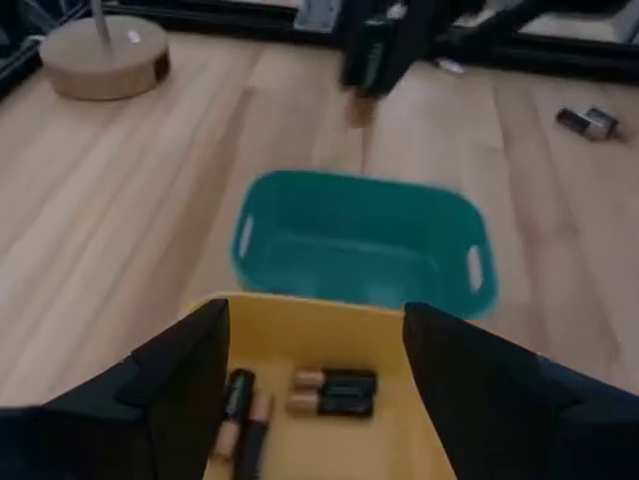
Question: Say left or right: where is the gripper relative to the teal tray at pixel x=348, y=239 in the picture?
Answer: Left

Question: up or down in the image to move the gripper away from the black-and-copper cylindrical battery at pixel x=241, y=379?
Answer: Up

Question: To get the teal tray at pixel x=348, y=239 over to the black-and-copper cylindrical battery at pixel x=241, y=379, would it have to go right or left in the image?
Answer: Left

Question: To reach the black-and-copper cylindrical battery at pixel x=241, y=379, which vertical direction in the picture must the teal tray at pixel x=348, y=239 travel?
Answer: Down

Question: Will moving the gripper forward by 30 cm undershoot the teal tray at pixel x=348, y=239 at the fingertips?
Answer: No

